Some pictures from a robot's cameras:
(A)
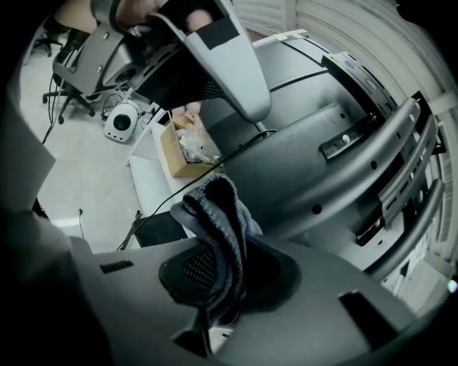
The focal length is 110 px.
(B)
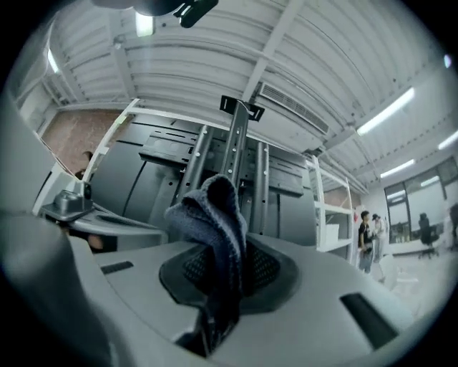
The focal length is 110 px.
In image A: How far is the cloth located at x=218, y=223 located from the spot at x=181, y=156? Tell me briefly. I'd say 58.5 cm.
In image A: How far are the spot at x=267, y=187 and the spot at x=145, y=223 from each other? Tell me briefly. About 45.7 cm apart.
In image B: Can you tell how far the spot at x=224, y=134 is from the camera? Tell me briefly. It's roughly 55.1 cm from the lens.
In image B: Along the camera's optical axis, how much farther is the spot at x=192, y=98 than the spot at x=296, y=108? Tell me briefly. By about 36.1 cm.
